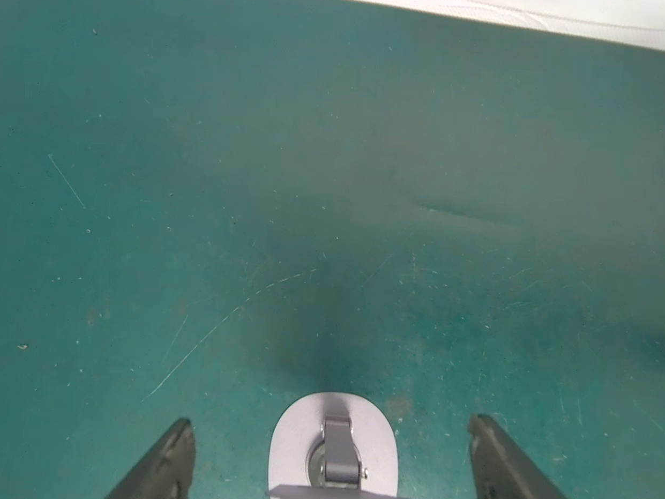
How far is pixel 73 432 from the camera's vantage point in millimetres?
239

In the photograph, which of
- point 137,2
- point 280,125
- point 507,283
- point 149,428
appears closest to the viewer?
point 149,428

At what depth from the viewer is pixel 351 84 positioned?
0.963 ft

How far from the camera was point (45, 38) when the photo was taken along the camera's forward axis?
0.976ft

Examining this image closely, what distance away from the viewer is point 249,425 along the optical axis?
24.2 cm

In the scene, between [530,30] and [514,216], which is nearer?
[514,216]

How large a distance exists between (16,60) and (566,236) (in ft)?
1.51

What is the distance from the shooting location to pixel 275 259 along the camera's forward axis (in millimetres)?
264

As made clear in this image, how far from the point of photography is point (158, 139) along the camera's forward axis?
28.1 centimetres

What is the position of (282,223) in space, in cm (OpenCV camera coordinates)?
(-3.8, -1.9, 26.9)

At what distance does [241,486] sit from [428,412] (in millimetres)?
129

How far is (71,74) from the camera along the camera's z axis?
29.1 cm

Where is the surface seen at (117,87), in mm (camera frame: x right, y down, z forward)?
(-177, -125, 289)

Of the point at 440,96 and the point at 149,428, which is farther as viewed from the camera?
the point at 440,96

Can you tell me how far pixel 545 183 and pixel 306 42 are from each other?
0.22 m

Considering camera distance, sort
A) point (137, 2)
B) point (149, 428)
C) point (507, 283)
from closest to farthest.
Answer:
1. point (149, 428)
2. point (507, 283)
3. point (137, 2)

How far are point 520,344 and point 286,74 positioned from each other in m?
0.26

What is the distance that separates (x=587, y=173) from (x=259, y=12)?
0.970ft

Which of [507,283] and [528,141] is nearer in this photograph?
[507,283]

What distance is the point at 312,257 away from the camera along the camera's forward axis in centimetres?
26.5

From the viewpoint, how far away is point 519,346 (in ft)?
0.84

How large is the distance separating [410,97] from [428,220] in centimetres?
9.7

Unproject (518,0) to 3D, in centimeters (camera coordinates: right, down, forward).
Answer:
(15.5, -19.4, 29.6)
